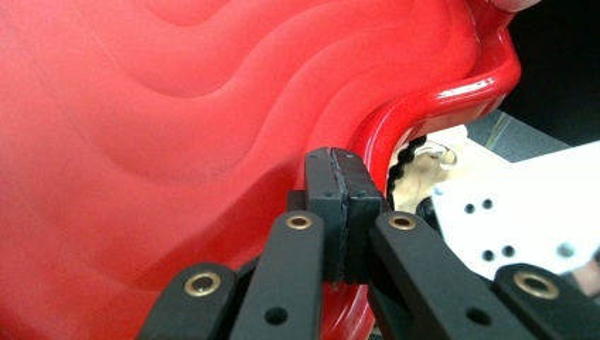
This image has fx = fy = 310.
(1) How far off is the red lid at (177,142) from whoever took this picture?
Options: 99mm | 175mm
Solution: 99mm
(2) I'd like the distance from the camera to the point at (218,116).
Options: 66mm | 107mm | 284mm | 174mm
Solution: 107mm
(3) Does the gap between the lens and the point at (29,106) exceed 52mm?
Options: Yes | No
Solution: Yes
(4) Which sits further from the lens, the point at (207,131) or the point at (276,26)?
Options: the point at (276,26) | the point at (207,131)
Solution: the point at (276,26)
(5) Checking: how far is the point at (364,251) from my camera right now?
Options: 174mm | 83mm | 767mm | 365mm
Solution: 83mm
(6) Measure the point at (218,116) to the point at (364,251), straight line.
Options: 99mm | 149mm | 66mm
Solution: 66mm
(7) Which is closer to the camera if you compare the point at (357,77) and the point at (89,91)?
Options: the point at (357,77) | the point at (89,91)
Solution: the point at (89,91)
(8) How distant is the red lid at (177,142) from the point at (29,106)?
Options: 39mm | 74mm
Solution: 39mm
